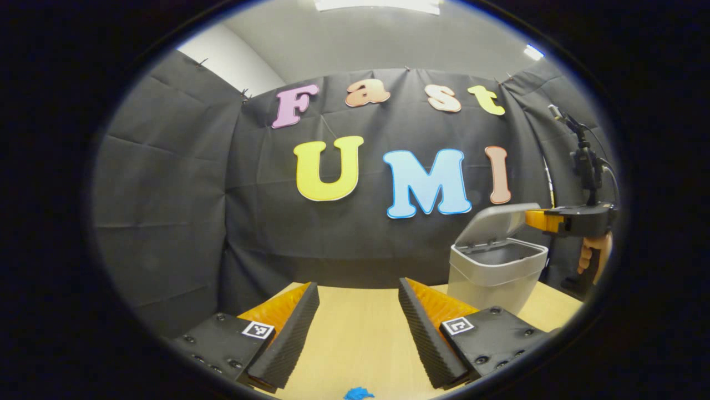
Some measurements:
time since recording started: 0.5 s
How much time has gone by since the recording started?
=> 0.5 seconds
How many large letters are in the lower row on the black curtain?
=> three letters
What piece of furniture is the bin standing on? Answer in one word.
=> table
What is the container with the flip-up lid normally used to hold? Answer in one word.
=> trash
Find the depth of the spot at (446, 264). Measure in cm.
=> 73.5 cm.
